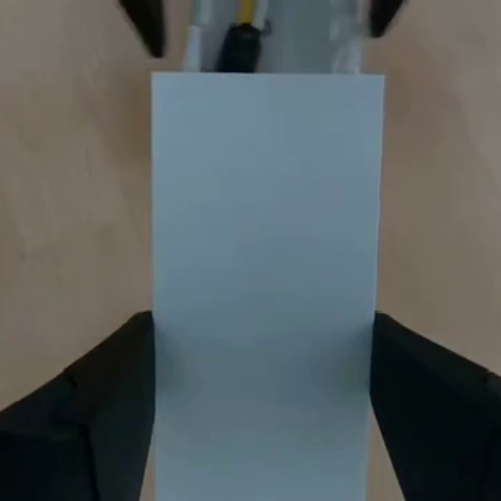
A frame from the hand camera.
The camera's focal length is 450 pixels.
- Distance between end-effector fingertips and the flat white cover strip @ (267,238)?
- Roughly 25 millimetres
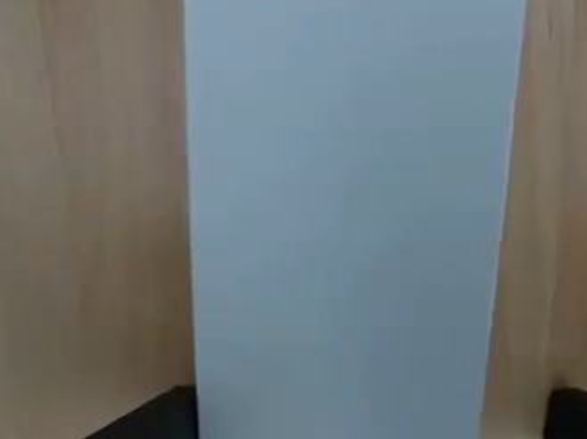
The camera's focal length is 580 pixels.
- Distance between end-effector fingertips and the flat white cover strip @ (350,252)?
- Roughly 38 millimetres
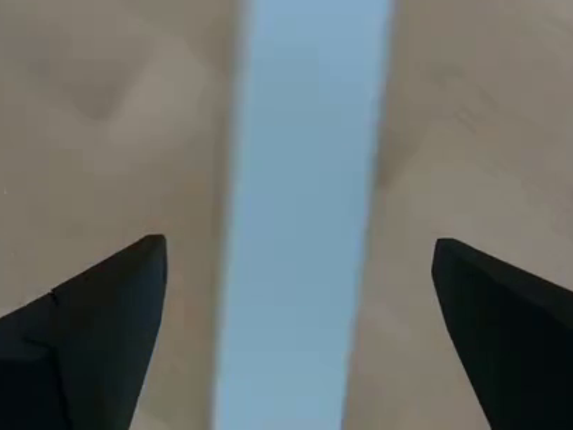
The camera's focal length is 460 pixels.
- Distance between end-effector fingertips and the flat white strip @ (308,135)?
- Roughly 74 millimetres
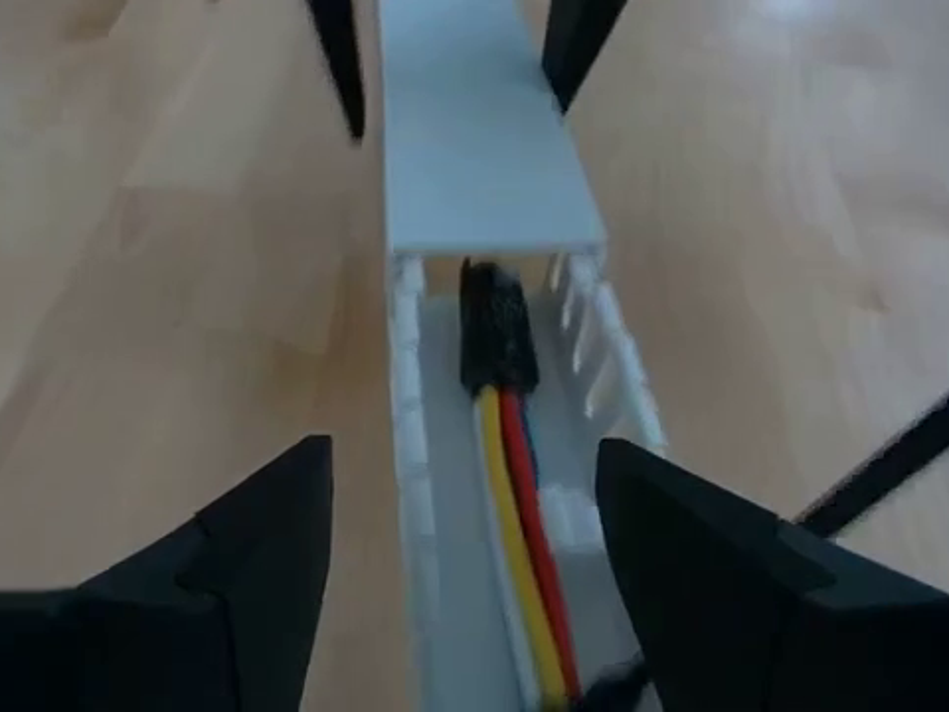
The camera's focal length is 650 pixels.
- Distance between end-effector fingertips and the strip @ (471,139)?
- Roughly 99 millimetres
